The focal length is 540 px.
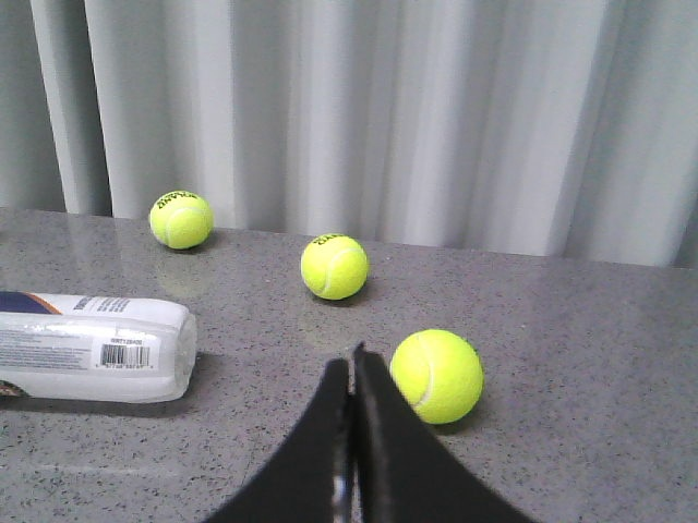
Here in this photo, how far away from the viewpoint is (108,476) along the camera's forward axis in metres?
0.341

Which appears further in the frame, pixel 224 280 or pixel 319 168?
pixel 319 168

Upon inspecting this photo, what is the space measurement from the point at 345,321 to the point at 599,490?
0.248m

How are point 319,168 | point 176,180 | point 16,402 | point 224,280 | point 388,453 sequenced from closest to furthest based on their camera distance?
point 388,453, point 16,402, point 224,280, point 319,168, point 176,180

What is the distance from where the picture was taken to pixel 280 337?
1.597 feet

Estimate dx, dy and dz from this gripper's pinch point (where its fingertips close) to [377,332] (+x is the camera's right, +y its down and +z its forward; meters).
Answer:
(0.027, 0.047, 0.385)

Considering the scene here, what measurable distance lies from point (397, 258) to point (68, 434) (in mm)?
396

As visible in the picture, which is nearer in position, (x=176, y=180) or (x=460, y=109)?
(x=460, y=109)

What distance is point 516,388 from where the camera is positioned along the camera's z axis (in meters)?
0.441

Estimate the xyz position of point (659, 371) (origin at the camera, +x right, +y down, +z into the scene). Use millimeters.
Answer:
(275, 107, 475)

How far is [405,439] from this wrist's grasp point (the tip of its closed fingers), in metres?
0.037

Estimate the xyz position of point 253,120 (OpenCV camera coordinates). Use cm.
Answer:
(-11.1, -15.5, 64.7)

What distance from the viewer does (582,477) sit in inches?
14.23

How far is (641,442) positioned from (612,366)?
0.093m

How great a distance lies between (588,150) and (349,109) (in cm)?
29.0

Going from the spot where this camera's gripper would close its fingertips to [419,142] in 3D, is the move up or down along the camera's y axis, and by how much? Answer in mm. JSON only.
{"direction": "up", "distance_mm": 161}

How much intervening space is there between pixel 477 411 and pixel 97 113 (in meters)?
0.569

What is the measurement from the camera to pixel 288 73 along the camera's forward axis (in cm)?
63.9

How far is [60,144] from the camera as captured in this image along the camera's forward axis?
2.200 ft

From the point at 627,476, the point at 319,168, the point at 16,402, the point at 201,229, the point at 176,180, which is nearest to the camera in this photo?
the point at 627,476

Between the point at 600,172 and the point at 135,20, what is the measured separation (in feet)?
1.906

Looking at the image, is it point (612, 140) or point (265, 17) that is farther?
point (612, 140)

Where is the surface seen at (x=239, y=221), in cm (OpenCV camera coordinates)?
(-13.8, -3.5, 69.6)

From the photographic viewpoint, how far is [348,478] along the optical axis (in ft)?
0.250

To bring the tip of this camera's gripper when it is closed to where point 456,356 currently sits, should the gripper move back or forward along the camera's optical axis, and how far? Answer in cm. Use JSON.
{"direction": "forward", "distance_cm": 26.1}

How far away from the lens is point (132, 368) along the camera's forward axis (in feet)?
1.245

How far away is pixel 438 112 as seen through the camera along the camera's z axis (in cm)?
62.6
